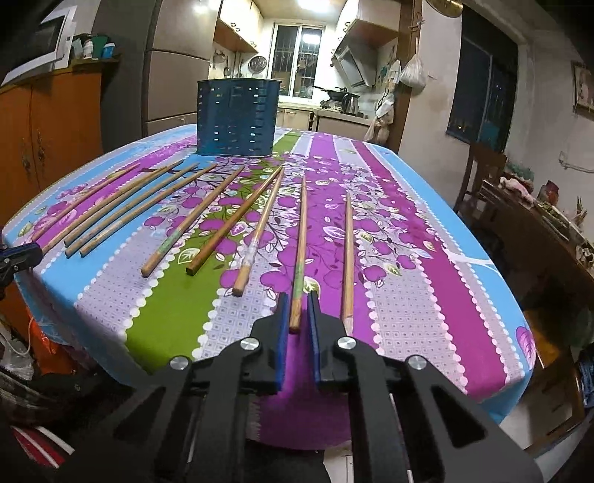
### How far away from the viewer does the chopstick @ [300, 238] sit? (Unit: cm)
18.8 centimeters

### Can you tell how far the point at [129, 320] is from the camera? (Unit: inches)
4.1 inches

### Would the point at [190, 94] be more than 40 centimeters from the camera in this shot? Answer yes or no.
Yes

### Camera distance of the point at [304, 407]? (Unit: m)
0.087 meters

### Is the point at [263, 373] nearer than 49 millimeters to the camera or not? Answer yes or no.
No

